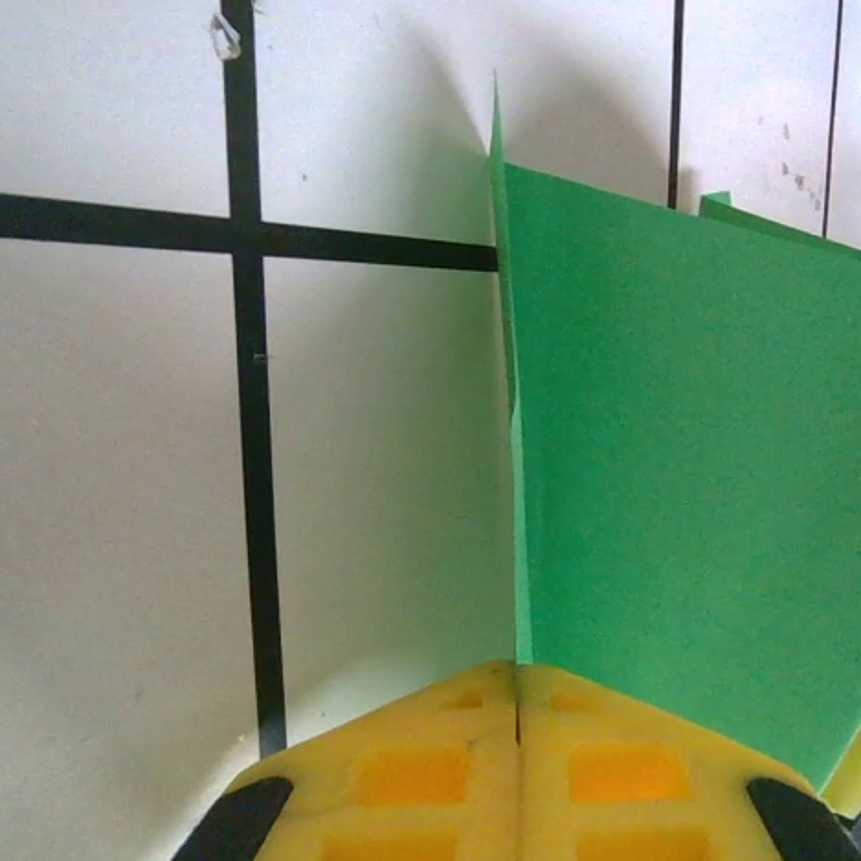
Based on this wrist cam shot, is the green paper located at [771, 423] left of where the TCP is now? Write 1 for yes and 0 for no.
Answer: 0
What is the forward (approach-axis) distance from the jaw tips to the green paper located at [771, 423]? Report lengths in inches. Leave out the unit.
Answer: 1.1
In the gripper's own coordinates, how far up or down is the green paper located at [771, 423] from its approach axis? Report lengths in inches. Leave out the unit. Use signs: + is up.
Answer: 1.1
